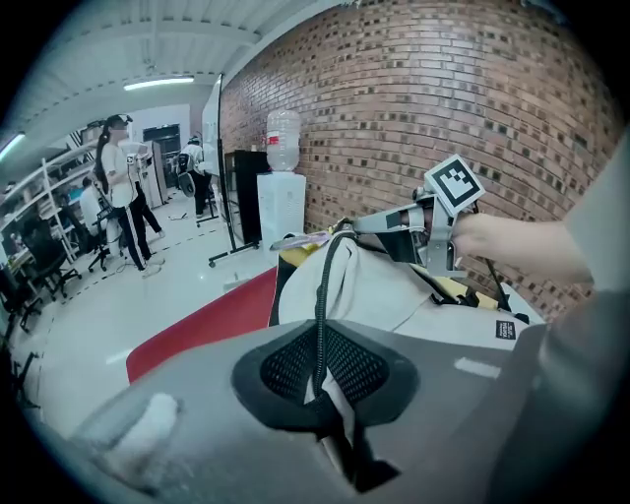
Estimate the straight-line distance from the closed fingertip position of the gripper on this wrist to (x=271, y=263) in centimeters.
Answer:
144.6

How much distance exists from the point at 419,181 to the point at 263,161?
1411 mm

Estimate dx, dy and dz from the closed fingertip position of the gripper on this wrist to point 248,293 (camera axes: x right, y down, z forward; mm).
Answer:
(-129, 27, 132)

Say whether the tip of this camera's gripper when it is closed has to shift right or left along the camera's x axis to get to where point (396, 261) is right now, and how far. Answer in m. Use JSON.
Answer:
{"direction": "right", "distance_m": 0.130}

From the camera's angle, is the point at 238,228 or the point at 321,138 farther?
the point at 238,228

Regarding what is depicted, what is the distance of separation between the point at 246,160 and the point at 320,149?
761 mm

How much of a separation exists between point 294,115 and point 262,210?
77.2 cm

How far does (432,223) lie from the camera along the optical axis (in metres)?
0.161

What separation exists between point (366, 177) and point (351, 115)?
44.0 cm

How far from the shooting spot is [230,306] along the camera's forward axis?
0.216 metres

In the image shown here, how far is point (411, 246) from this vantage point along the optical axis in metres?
0.224

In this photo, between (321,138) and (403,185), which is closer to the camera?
(403,185)

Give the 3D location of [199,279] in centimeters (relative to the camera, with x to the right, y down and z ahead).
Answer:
(-111.3, 29.5, 117.8)

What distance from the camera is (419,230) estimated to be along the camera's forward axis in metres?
0.188

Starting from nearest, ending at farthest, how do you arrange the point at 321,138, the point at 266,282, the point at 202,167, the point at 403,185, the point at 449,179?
the point at 449,179, the point at 266,282, the point at 403,185, the point at 321,138, the point at 202,167

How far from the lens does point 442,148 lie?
547 mm

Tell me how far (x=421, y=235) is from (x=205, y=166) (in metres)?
2.496

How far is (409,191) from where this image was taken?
75.7 cm

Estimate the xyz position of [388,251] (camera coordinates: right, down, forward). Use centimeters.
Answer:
(12.3, 0.6, 24.4)

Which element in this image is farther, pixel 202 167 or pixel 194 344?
pixel 202 167

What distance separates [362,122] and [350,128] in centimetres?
9.1

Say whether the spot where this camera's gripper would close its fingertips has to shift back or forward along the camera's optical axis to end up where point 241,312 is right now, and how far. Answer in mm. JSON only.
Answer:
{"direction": "forward", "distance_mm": 101}

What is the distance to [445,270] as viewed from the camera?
166 millimetres

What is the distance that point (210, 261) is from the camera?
1.314 meters

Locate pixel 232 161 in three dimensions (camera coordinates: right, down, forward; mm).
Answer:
(-840, -854, 1246)

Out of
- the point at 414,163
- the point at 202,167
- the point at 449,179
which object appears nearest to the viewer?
the point at 449,179

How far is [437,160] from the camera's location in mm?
591
